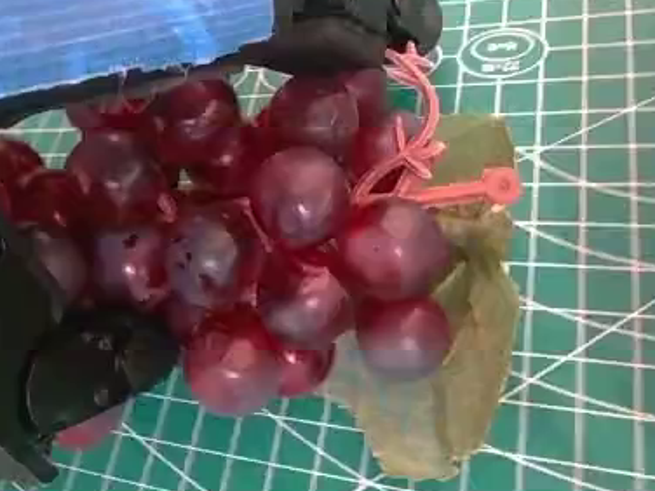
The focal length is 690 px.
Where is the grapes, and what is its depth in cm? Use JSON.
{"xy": [281, 237], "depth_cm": 11.1}
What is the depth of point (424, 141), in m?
0.125
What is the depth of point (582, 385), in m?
0.127
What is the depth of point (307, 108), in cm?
12.0
